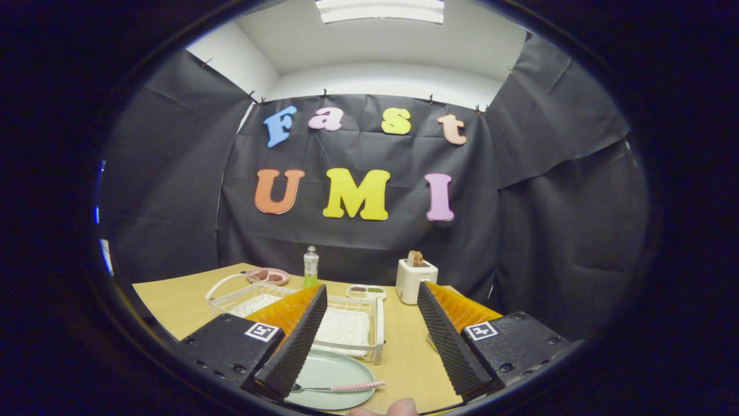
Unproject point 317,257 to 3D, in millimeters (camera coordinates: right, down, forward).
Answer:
(-223, 197, 678)

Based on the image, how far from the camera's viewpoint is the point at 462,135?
97.1 centimetres

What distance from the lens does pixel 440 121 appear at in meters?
0.982

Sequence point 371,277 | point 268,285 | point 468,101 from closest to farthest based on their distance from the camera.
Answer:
point 268,285 → point 371,277 → point 468,101

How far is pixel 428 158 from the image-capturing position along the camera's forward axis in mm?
951

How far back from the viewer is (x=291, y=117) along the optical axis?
99.8 centimetres

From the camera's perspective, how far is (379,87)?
3.419ft

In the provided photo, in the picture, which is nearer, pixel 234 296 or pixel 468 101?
pixel 234 296

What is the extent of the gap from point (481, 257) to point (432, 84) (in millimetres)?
1438

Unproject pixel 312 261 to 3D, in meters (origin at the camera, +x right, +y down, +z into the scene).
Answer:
(-0.241, 0.213, 0.664)

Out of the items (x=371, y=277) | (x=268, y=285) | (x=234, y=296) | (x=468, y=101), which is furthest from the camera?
(x=468, y=101)

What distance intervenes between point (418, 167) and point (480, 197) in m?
0.396

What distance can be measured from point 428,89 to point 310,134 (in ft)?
3.081

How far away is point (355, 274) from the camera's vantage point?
0.871 meters

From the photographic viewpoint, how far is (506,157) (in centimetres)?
82.4

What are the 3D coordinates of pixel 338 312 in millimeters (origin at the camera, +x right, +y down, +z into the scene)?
(-108, 335, 462)

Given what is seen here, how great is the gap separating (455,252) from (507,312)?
511 mm

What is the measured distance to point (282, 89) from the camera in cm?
106.2

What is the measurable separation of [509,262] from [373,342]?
826 mm

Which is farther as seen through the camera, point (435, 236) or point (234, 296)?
point (435, 236)

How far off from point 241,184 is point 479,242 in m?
1.419

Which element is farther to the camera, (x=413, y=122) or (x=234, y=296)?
(x=413, y=122)

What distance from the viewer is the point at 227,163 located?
0.892m
